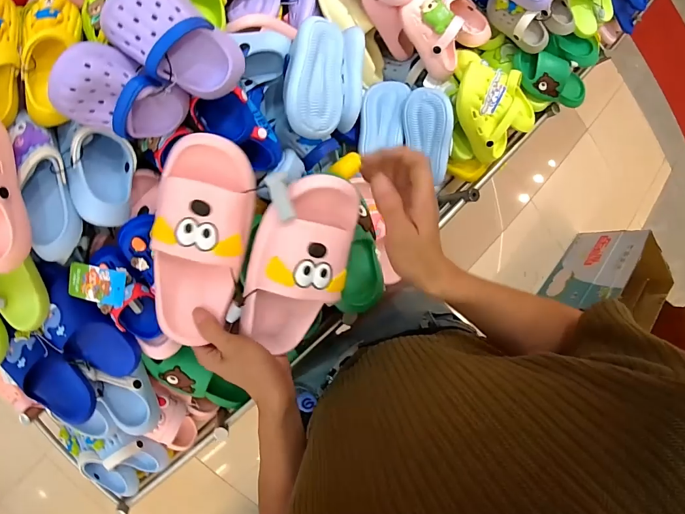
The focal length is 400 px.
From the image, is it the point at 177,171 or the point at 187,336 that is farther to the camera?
the point at 187,336

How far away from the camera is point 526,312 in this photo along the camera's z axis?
1.286ft

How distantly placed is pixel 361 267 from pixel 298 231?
0.653ft

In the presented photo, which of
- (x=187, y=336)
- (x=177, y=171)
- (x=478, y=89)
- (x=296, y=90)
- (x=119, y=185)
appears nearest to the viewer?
(x=177, y=171)

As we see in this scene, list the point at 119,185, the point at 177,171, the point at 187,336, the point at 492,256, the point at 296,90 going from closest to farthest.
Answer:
the point at 177,171, the point at 187,336, the point at 119,185, the point at 296,90, the point at 492,256

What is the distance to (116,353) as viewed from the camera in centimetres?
45.7

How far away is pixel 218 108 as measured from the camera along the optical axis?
1.492 ft

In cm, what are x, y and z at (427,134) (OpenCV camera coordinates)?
(14.0, -20.1, 62.9)

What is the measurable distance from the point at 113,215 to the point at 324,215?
0.251 metres

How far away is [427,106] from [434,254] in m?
0.335

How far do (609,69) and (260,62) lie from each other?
7.162 feet

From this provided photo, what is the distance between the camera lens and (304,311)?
43.0cm

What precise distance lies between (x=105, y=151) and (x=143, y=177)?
0.213 feet

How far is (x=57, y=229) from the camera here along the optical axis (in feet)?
1.235

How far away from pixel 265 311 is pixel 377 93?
440 mm

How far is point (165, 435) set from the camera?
54.3 cm

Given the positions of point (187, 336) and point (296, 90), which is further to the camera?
point (296, 90)

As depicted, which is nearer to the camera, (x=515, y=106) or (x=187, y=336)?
(x=187, y=336)

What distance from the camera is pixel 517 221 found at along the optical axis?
1.887m

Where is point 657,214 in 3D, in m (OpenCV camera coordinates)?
(2.001, -0.216, 1.973)

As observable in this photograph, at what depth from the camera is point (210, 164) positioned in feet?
1.182

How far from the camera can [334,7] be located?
591 millimetres

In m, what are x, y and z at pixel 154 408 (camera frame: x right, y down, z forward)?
(-0.271, 0.224, 0.507)
